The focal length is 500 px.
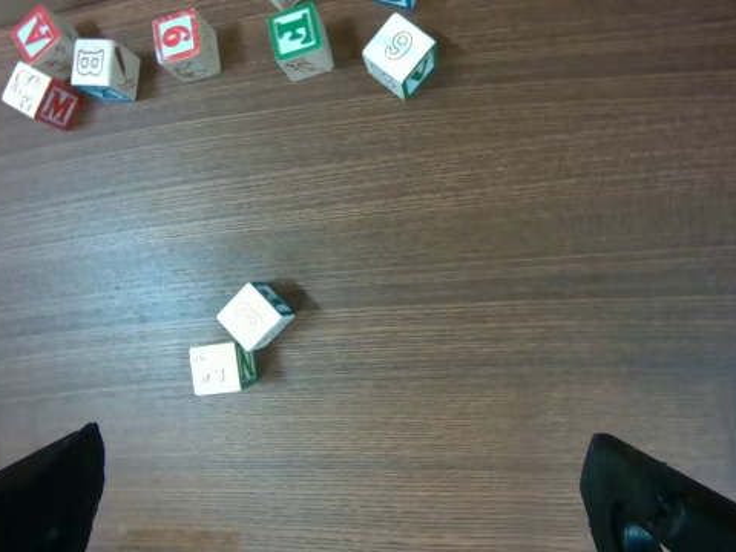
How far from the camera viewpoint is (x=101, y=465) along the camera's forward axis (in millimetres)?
94

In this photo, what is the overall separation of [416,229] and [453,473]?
149 millimetres

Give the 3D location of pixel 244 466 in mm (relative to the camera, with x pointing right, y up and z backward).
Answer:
(-81, -125, -321)

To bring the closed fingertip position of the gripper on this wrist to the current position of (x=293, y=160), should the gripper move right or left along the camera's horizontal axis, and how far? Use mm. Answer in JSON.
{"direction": "left", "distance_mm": 44}

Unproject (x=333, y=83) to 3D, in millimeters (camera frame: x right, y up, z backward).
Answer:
(-22, 123, -318)

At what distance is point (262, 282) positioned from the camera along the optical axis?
32.2 centimetres

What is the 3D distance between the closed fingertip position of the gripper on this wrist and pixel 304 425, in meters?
0.23

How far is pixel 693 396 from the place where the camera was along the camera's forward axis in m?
0.28

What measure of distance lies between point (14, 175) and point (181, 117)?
0.459ft

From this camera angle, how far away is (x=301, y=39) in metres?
0.29

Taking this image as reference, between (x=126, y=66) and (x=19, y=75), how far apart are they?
0.07 metres

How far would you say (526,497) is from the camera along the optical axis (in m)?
0.29

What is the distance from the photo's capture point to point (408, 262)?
309 mm

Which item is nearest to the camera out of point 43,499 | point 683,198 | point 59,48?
point 43,499

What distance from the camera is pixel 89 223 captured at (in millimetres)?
343

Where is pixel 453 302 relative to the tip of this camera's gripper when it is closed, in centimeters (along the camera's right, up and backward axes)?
(5.6, 1.8, -20.9)

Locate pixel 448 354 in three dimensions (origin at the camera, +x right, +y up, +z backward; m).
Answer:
(0.048, -0.048, -0.304)

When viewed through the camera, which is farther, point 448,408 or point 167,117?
point 167,117

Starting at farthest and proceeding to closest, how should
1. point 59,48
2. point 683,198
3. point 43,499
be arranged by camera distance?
point 59,48 > point 683,198 > point 43,499

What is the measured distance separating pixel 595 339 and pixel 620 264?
0.148 feet

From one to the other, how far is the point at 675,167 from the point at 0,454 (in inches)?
19.18

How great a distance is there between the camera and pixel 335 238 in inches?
12.43

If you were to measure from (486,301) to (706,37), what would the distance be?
0.19 meters

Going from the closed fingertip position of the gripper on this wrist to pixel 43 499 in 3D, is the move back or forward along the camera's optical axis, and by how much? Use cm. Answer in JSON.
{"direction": "back", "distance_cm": 2.0}

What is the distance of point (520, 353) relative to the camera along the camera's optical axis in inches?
11.73

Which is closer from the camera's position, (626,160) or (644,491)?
(644,491)

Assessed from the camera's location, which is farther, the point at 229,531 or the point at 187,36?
the point at 229,531
